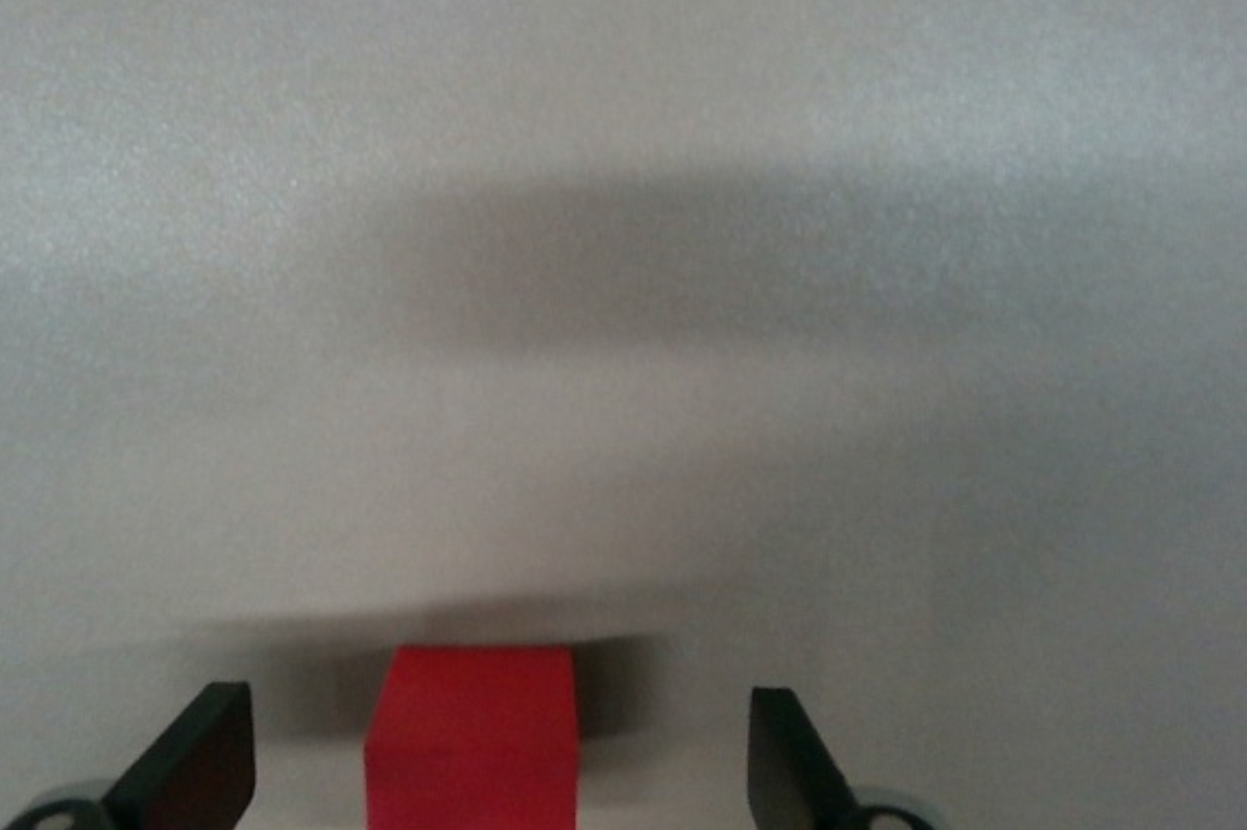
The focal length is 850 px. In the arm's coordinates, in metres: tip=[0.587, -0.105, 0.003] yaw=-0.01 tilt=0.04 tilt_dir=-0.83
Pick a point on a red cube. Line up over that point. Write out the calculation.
Red cube: at (474, 733)
Where the gripper would land: (502, 740)
Gap right in the image ≈ -0.004 m
Gap up in the image ≈ 0.013 m
Image right, in the arm's axes = (cos(yaw), sin(yaw)) = (cos(-0.01), sin(-0.01)) = (1.000, -0.010)
Image up, in the arm's axes = (-sin(yaw), cos(yaw)) = (0.010, 1.000)
Move = gap right · image right + gap up · image up = -0.004 · (1.000, -0.010) + 0.013 · (0.010, 1.000) = (-0.004, 0.013) m
Goal = tip + move = (0.587, -0.105) + (-0.004, 0.013) = (0.583, -0.092) m
Length of the move = √((-0.004)² + 0.013²) = 0.014 m
Already lined up (within 0.02 m)? 0.014 < 0.02, so yes
